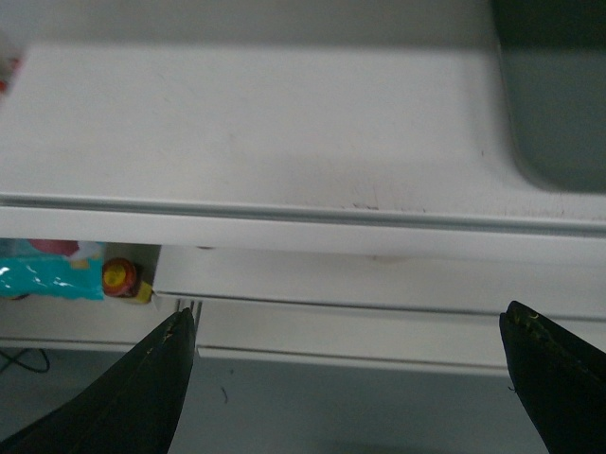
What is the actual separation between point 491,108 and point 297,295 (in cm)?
31.5

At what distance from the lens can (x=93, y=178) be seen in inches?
9.20

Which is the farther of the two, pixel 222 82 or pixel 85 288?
pixel 85 288

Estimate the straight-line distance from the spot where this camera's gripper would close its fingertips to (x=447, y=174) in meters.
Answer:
0.151

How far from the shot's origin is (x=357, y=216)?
21.8 cm

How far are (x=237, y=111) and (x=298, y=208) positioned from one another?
80mm

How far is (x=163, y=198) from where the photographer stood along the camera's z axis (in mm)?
225

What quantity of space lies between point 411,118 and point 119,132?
0.184m

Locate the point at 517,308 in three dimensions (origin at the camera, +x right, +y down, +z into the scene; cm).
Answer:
(4.9, 1.8, 9.3)

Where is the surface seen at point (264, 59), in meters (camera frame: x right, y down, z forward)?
(-0.032, -0.118, 0.255)

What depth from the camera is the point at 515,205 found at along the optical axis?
8.30 inches

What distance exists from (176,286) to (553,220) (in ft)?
1.417

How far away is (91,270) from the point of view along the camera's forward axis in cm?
50.8

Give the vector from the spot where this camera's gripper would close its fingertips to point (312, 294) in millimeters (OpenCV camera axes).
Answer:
(-9, 50, 381)

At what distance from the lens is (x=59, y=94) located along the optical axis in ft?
0.843

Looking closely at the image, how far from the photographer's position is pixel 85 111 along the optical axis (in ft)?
0.827

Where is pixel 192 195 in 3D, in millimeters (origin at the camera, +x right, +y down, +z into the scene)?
(-70, -24, 224)

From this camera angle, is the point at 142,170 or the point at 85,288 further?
the point at 85,288

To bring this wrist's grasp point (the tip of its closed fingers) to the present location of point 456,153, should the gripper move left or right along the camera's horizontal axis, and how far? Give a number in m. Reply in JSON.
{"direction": "right", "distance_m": 0.075}

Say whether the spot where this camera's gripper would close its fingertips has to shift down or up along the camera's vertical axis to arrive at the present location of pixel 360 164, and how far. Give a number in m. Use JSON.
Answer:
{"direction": "up", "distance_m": 0.065}

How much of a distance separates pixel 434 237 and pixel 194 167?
0.482ft

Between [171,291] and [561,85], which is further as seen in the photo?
[171,291]

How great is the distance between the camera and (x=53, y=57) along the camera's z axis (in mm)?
265

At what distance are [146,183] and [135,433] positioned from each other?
182mm

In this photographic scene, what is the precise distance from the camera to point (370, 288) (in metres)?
0.485
